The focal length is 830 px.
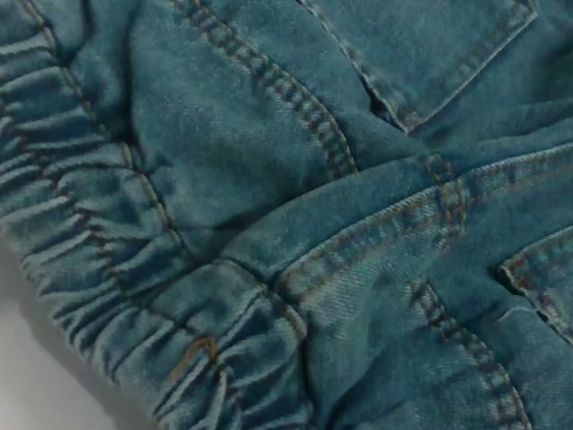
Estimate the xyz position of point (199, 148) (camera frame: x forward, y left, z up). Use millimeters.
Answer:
(278, 29, 23)

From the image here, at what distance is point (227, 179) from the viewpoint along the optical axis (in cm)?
27.9

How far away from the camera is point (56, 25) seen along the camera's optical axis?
10.66 inches

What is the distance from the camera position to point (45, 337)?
257mm

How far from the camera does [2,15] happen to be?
10.08 inches

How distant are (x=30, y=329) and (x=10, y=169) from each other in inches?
1.97

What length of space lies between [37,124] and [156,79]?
0.142 ft

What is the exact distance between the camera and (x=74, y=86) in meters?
0.270

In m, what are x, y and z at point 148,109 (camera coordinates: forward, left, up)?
(0.275, 0.046, 0.035)

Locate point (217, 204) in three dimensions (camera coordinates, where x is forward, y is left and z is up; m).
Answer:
(0.276, 0.023, 0.004)

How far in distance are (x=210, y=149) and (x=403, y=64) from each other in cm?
9.1

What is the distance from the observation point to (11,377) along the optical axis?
9.78 inches

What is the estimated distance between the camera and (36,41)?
0.860 feet

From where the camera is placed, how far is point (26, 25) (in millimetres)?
261

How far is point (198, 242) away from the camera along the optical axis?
271 millimetres
